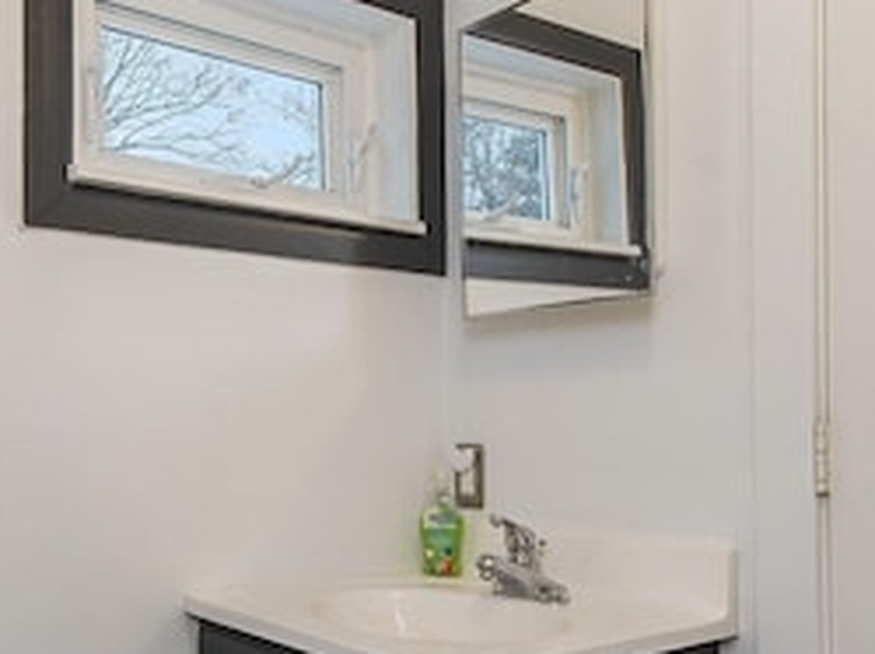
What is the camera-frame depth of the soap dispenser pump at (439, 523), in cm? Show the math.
Edge pixels: (442, 479), (442, 578)
True size parallel to the image plane ≈ 17.8 cm
Size in pixels = 578 - 479 = 99 px
Focal length ≈ 1050 px
Distance = focal length · true size / size in pixels = 1050 · 17.8 / 99 = 188.8 cm
